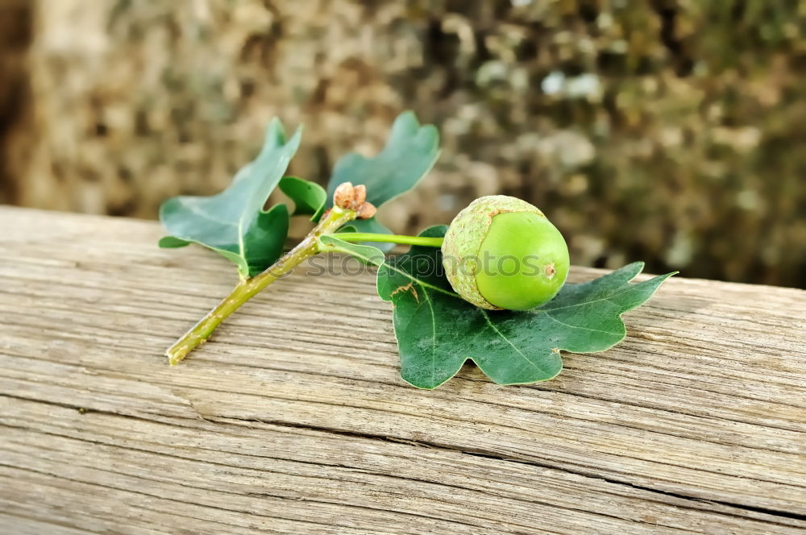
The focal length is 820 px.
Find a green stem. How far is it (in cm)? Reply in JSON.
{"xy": [257, 284], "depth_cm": 14.3}
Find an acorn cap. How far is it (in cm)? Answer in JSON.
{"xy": [472, 241], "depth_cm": 12.3}
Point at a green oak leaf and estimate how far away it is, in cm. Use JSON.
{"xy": [500, 332], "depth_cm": 12.5}
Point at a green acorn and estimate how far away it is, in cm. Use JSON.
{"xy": [504, 255], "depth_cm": 12.0}
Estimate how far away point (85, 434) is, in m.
0.13
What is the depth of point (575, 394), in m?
0.12
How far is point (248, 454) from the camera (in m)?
0.12
